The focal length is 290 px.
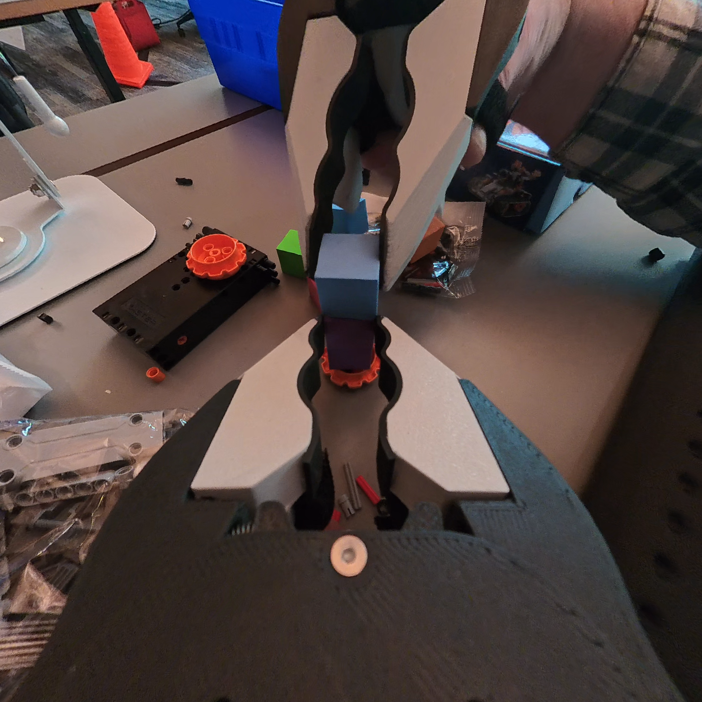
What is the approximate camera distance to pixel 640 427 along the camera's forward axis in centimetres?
16.1

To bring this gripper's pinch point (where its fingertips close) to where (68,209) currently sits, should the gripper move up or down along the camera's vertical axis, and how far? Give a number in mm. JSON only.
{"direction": "up", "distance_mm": 119}

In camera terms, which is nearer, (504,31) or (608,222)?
(504,31)

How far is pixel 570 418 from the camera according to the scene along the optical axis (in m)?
0.179

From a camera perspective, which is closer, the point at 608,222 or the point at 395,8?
the point at 395,8

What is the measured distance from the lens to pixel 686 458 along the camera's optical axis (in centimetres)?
14.5

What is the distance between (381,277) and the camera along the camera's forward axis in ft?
0.391

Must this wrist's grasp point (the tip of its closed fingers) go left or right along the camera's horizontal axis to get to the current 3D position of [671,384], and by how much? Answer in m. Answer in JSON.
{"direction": "right", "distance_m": 0.186}

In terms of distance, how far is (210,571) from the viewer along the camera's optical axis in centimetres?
4.7

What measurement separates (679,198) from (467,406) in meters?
0.236

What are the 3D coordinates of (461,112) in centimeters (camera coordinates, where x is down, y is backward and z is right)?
(-8.1, -10.0, 3.8)

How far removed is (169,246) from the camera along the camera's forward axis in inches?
10.20

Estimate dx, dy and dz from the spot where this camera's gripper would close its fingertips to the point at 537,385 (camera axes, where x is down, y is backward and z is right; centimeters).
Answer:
(3.8, -3.9, 12.1)

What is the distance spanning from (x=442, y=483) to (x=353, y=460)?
0.109 metres

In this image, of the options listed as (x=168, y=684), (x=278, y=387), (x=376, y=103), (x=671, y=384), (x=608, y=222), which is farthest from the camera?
(x=608, y=222)

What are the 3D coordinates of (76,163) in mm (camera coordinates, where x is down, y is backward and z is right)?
(-211, -333, -309)

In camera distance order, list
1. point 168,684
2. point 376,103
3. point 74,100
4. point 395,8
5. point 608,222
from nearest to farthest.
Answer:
point 168,684
point 395,8
point 376,103
point 608,222
point 74,100

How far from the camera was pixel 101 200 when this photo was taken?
28.8cm

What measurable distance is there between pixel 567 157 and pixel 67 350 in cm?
36.4

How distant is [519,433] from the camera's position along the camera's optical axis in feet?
0.248

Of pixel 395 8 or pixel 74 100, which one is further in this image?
pixel 74 100

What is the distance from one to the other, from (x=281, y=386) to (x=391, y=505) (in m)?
0.102

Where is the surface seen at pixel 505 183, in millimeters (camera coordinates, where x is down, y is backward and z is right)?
(-144, -254, 133)

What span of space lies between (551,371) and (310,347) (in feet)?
0.566

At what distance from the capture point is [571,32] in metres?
0.154

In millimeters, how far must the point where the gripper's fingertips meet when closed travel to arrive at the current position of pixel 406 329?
74

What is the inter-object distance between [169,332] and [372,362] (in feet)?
0.417
